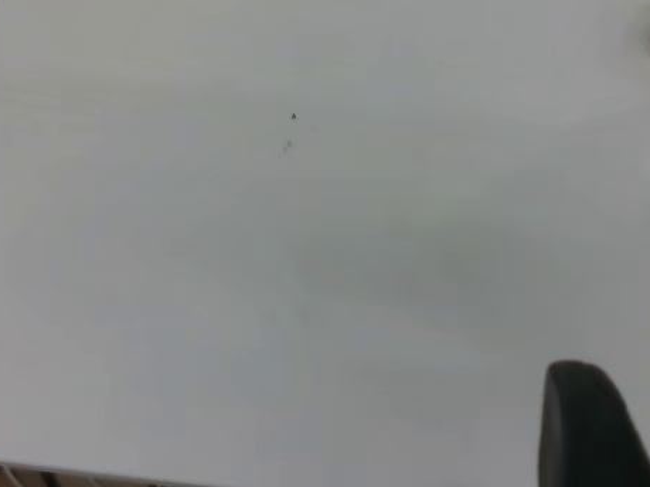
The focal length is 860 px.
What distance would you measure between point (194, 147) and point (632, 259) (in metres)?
0.276

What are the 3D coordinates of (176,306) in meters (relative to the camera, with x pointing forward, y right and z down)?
(0.502, -0.084, 0.036)

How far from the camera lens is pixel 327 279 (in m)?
0.506

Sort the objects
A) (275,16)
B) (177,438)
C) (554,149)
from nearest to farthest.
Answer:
1. (177,438)
2. (554,149)
3. (275,16)

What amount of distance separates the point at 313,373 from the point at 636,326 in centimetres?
18.4

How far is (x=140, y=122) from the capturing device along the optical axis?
0.560 meters

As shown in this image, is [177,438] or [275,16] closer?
[177,438]

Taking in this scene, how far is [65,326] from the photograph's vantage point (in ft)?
1.641

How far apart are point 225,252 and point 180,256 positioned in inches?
1.04

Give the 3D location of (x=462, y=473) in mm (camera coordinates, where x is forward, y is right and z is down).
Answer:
(453, 72, 120)

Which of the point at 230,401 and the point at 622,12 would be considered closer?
the point at 230,401

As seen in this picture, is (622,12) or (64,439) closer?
(64,439)

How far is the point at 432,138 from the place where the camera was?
547 mm

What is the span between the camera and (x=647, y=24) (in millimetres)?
580

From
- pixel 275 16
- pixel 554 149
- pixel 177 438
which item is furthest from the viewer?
pixel 275 16

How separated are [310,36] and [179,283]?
0.196 metres

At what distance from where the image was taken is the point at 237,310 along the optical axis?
1.640 ft

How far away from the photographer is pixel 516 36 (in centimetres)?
58.0

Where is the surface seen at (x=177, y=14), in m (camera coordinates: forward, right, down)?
(0.598, -0.100, -0.156)

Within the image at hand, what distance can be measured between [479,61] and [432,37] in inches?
1.44

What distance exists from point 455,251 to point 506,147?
8.1 cm

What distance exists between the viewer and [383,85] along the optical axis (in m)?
0.566

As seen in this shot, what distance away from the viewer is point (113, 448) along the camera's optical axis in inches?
18.43
